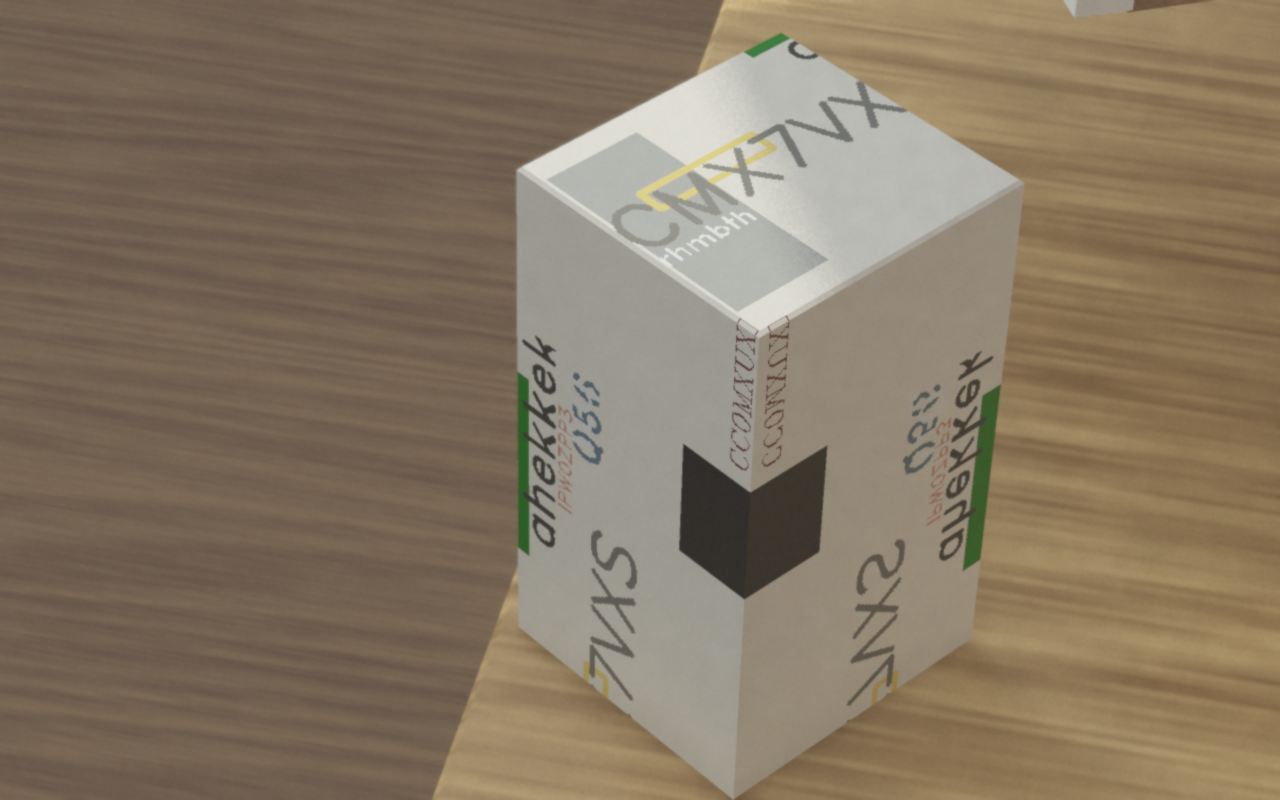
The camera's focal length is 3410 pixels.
Q1. How far is the box at (757,403) from where the picture was taken?
(a) 63 cm
(b) 29 cm
A1. (a)

Q2. Which sits closer to the camera, the spot at (978,12) or the spot at (283,723), in this frame?
(a) the spot at (978,12)
(b) the spot at (283,723)
A2. (a)

Q3. Is the spot at (86,264) located more distant from the camera compared to the spot at (540,317)?
(a) No
(b) Yes
A3. (b)

Q4. Is the spot at (697,297) in excess of 40 cm from the lens?
(a) No
(b) Yes
A4. (b)

Q5. Please report the distance between the lens and the spot at (794,322).
(a) 63 cm
(b) 120 cm
(c) 17 cm
(d) 33 cm
A5. (a)

Q6. Say whether the spot at (65,513) is located less than 300 cm from the camera that shot this.
(a) No
(b) Yes
A6. (b)

Q7. Measure how far the spot at (65,513) and the box at (757,403) are from each other.
(a) 128 cm
(b) 270 cm
A7. (a)

Q8. Estimate the true distance between the spot at (978,12) and the spot at (283,723).
(a) 140 cm
(b) 91 cm
A8. (b)

